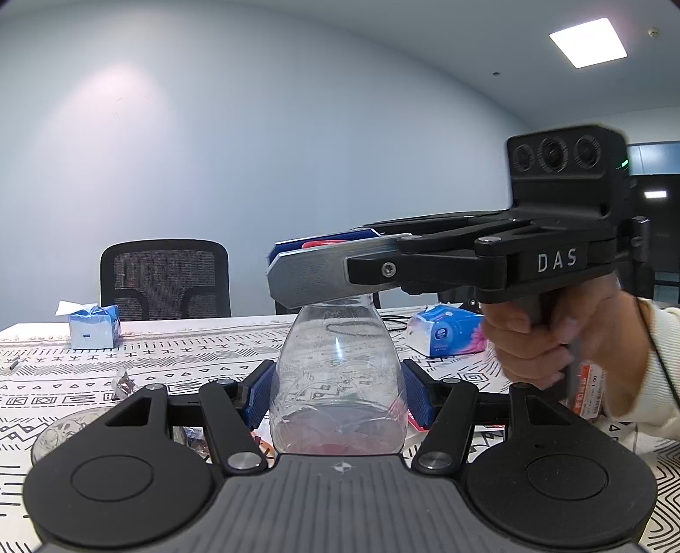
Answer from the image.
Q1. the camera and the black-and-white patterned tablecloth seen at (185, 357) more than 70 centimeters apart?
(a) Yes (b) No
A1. b

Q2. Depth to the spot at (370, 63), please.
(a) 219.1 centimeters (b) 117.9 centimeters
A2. a

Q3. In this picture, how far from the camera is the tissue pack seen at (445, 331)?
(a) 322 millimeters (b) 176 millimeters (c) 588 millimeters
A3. c

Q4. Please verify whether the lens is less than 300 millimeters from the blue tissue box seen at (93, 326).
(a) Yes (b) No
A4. b

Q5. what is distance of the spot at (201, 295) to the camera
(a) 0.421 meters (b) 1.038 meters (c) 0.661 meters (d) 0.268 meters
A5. b

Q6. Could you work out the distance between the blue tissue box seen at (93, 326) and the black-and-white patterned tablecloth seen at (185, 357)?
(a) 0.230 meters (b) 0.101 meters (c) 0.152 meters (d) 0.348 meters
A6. a

